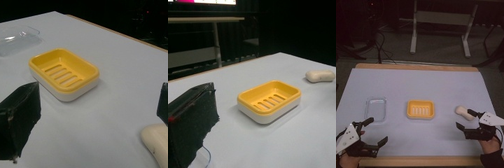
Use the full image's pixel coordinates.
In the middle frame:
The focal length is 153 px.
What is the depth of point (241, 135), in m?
0.271
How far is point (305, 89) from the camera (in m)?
0.438
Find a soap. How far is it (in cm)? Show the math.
Location: (320, 75)
Edge pixels: (305, 76), (335, 76)
Size in the image = 335 − 305 = 30 px
Physical size ≈ 9.6 cm
Depth = focal length × physical size ÷ size in the image = 153 × 9.6 ÷ 30 = 49.0 cm
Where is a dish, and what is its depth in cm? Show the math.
Location: (269, 100)
Edge pixels: (243, 112), (298, 89)
Size in the image = √((298 − 243)² + (112 − 89)²) = 60 px
Physical size ≈ 13.5 cm
Depth = focal length × physical size ÷ size in the image = 153 × 13.5 ÷ 60 = 34.4 cm
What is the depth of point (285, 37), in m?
1.128
